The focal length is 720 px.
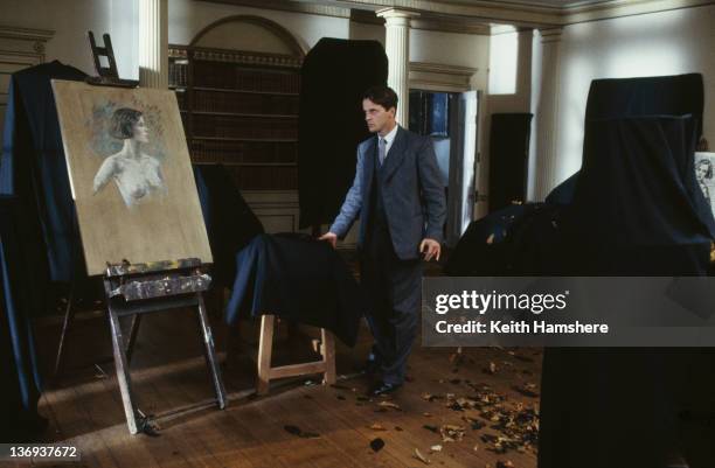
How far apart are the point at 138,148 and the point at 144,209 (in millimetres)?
351

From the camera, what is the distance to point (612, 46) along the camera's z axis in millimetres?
9094

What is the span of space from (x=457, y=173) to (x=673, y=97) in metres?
3.17

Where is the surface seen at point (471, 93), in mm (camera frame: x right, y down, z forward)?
(1606, -1976, 10078)

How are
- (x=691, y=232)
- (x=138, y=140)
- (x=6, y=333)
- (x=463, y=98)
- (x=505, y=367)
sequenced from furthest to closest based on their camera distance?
1. (x=463, y=98)
2. (x=505, y=367)
3. (x=138, y=140)
4. (x=6, y=333)
5. (x=691, y=232)

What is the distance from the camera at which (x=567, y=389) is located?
2334 millimetres

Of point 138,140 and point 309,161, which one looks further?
point 309,161

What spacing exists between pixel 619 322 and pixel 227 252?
105 inches

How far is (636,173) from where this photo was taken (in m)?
2.18

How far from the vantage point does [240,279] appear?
3836 millimetres

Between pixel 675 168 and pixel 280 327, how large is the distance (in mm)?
3923

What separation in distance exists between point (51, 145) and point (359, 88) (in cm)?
238

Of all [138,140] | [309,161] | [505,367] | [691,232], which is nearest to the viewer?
[691,232]

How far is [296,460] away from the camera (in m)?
3.12

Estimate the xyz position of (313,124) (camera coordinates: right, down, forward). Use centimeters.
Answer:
(-35, -87, 567)

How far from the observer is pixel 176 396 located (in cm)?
393

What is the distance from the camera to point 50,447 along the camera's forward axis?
3162mm

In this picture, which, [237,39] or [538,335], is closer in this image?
[538,335]

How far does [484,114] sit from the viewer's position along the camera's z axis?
1062cm

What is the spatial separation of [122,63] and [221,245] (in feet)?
13.4

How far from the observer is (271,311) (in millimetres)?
3818

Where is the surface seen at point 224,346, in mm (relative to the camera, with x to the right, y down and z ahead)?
(-938, 793, 5059)
